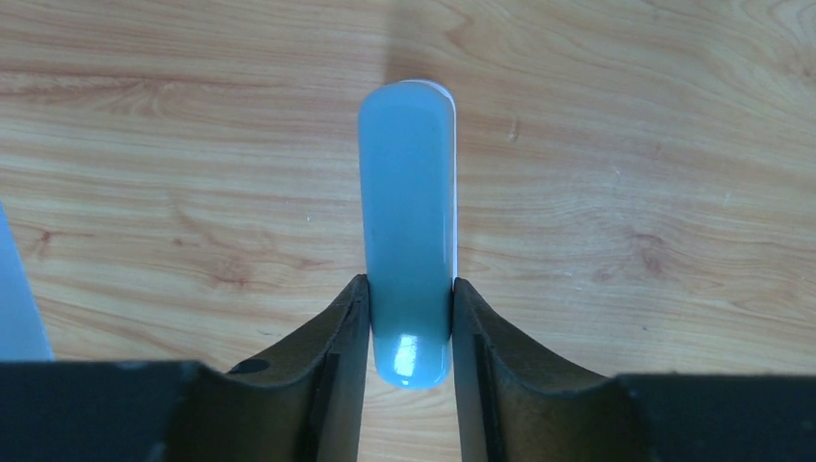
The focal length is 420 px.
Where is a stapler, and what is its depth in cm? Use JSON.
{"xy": [406, 192], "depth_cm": 12.0}
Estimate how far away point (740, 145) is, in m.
0.145
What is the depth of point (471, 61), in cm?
14.4
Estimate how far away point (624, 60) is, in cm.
13.9
